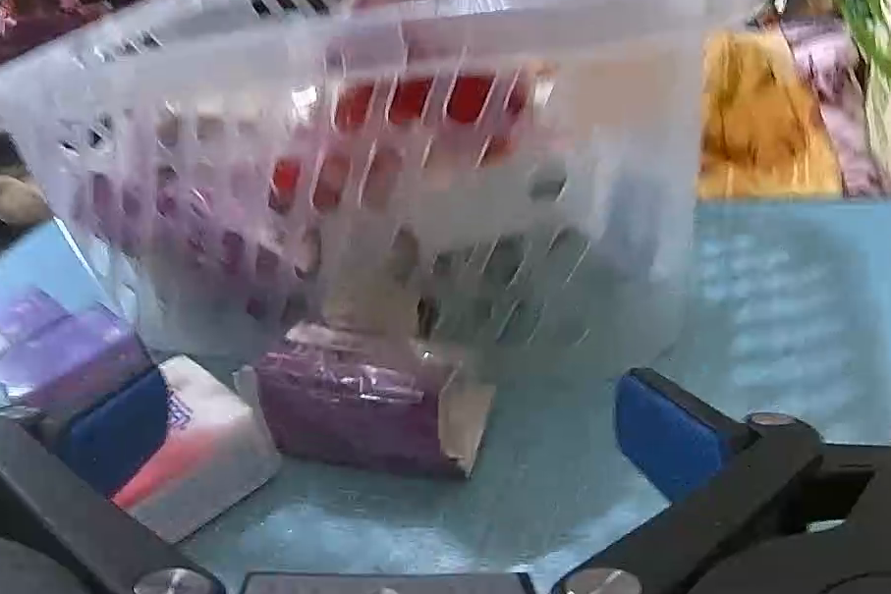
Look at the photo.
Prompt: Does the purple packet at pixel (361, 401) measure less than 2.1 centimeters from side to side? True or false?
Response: false

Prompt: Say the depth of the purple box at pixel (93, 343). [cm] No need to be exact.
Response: approx. 24 centimeters

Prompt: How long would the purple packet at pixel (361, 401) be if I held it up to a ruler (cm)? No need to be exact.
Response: approx. 8 centimeters

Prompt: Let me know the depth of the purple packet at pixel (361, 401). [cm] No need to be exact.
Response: approx. 20 centimeters

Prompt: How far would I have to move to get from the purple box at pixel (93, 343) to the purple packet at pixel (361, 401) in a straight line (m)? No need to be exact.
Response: approx. 0.11 meters

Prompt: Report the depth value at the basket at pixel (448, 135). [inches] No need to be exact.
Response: approx. 8 inches

